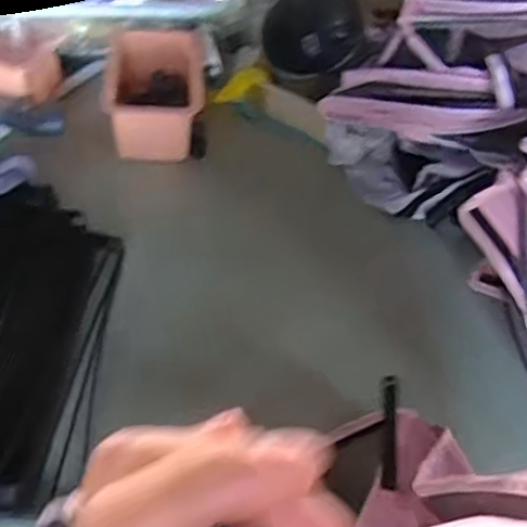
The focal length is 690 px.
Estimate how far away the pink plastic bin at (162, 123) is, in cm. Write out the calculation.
Opposite edges: (152, 30), (152, 162)
Real size ≈ 18.6 cm
Size in pixels = 162 - 30 = 132 px
Distance from the camera = focal length * real size / size in pixels = 690 * 18.6 / 132 = 97.2 cm
